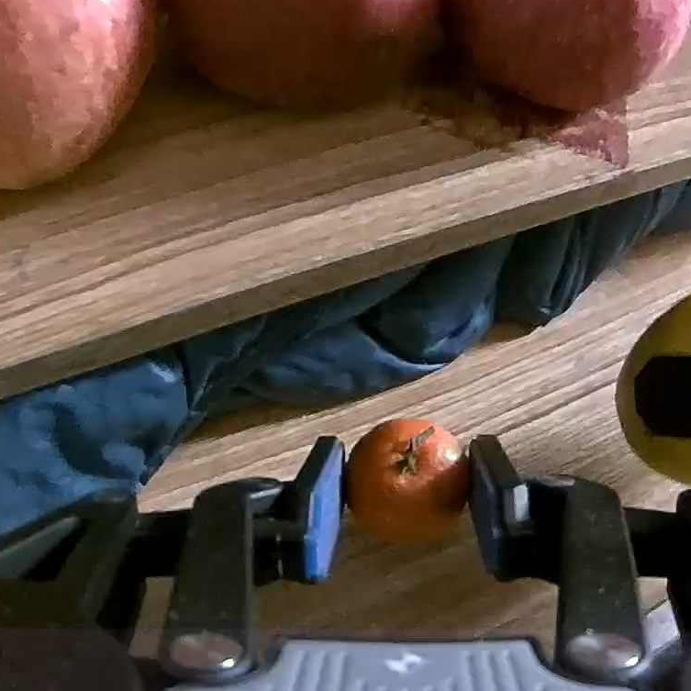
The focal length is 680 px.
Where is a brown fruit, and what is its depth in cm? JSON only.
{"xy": [406, 478], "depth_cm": 13.8}
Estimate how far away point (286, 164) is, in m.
0.157
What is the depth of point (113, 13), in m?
0.120
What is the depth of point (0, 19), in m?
0.104
